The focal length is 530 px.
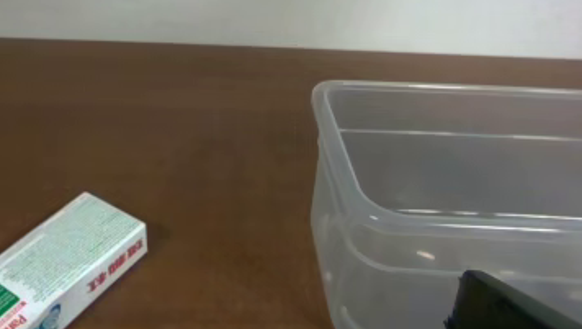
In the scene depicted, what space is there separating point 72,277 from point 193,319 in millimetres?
71

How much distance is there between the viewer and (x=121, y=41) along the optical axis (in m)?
0.60

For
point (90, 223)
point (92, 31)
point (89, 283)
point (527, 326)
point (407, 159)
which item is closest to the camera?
point (527, 326)

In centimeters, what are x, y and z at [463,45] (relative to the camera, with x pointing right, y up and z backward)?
(20.3, 14.4, -66.5)

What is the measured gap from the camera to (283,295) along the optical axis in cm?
32.6

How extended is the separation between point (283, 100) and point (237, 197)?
160 millimetres

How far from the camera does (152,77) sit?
0.54 meters

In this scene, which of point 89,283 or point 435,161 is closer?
point 89,283

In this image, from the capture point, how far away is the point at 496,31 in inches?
26.00

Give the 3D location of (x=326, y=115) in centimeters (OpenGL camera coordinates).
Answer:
(1.8, 2.8, -30.3)

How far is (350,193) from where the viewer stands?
0.26m

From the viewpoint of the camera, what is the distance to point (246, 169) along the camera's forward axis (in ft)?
1.39

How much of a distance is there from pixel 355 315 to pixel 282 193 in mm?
134

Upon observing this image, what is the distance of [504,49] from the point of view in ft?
2.21

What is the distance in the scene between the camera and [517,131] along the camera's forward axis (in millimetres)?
373

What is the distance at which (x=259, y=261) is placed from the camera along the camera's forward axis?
0.35m

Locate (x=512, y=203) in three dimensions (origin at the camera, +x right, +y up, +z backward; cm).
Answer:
(15.4, -2.6, -41.0)

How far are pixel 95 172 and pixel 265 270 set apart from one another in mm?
157

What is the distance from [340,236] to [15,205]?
23.2 centimetres

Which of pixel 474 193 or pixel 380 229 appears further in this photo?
pixel 474 193

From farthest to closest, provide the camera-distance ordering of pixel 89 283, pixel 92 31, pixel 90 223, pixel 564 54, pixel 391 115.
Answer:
pixel 564 54, pixel 92 31, pixel 391 115, pixel 90 223, pixel 89 283

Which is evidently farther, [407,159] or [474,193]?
[474,193]

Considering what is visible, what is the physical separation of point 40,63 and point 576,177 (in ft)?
1.62
